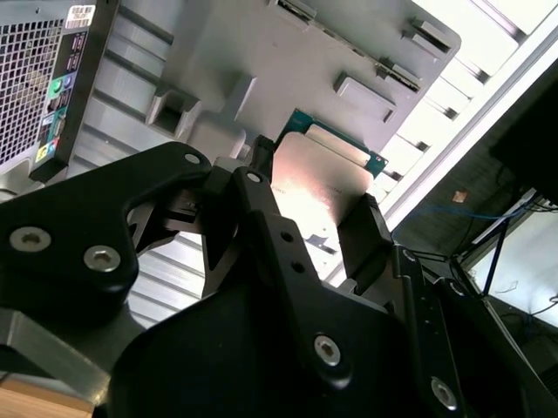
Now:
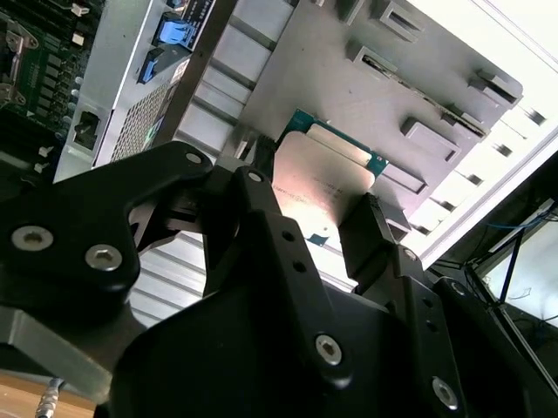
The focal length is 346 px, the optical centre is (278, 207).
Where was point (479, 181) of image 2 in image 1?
[426, 147]
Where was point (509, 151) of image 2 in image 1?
[455, 114]
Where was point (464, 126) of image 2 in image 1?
[398, 81]
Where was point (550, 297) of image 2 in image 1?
[538, 290]
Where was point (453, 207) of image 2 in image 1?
[401, 177]
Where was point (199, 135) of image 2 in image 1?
[120, 96]
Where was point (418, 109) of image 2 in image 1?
[352, 64]
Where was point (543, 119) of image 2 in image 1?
[488, 77]
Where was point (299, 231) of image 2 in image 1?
on the gripper
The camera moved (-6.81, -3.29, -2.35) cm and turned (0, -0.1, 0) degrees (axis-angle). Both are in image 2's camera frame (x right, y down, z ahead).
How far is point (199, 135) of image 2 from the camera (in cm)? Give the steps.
Same point in image 1: (120, 96)
Lens distortion: small
With the camera's turn undone = (120, 96) rotated by (0, 0.1, 0) degrees = (121, 96)
Disparity in x = 121 - 199 = -78 px
Pixels from centre = 121 - 278 = -157 px
Depth = (focal length * move right - pixels from centre * move ahead) / disparity = (346 * (-6.81) - (-157) * (-2.35)) / (-78) = (-2356.26 - 368.95) / (-78) = -2725.21 / (-78) = 34.9 cm
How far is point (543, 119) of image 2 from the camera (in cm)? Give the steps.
Same point in image 1: (488, 77)
Lens distortion: small
With the camera's turn undone = (488, 77) rotated by (0, 0.1, 0) degrees = (489, 77)
Disparity in x = 489 - 543 = -54 px
Pixels from centre = 489 - 278 = 211 px
Depth = (focal length * move right - pixels from centre * move ahead) / disparity = (346 * (-6.81) - 211 * (-2.35)) / (-54) = (-2356.26 - (-495.85)) / (-54) = -1860.41 / (-54) = 34.5 cm
